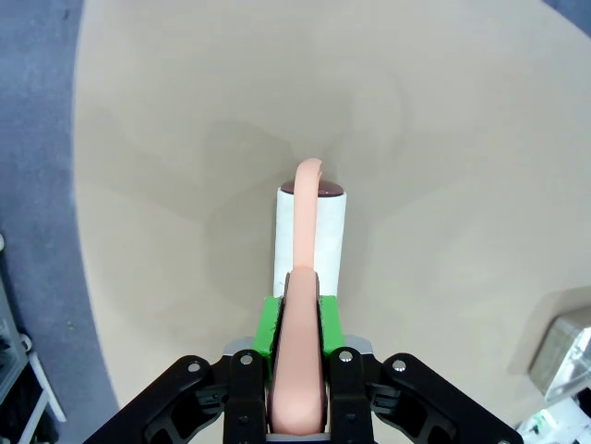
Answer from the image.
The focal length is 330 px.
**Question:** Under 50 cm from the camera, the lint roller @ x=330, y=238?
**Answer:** Yes

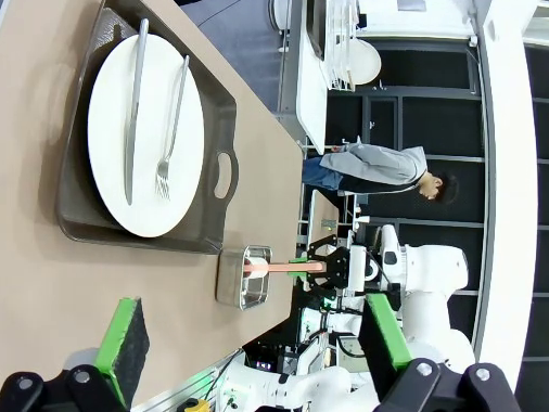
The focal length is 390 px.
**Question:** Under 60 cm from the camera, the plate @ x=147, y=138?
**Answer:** Yes

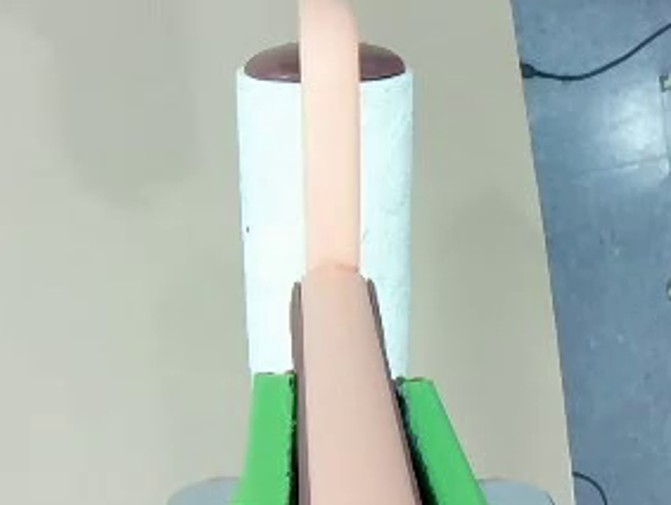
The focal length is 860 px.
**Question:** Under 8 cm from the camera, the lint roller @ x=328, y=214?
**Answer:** No

